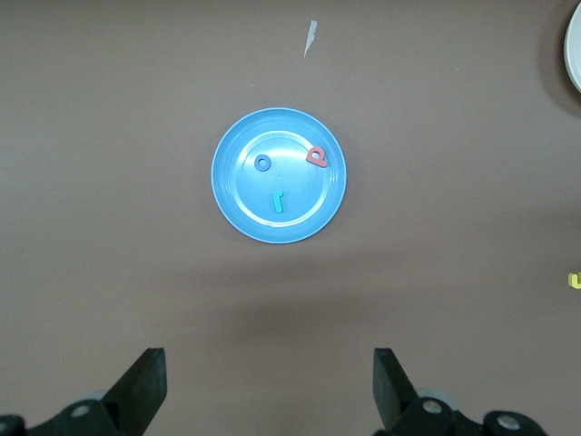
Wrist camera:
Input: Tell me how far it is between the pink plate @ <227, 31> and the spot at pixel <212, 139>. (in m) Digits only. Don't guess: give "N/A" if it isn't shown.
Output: N/A
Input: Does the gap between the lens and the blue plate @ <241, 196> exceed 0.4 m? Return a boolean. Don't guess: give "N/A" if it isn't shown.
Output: true
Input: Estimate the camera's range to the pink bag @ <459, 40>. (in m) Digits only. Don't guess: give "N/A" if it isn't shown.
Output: N/A
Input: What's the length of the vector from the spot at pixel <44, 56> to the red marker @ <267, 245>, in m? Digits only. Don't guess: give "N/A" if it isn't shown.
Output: N/A
